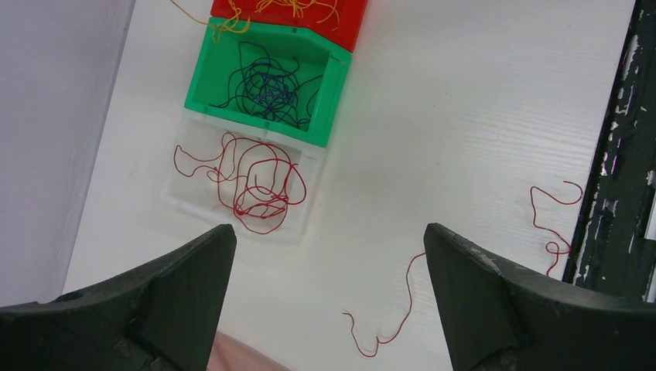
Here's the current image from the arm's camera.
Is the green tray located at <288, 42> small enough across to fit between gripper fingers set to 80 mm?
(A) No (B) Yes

(A) No

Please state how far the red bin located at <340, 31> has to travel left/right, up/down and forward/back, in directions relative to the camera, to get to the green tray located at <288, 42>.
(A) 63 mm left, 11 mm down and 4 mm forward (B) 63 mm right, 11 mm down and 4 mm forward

(A) 63 mm left, 11 mm down and 4 mm forward

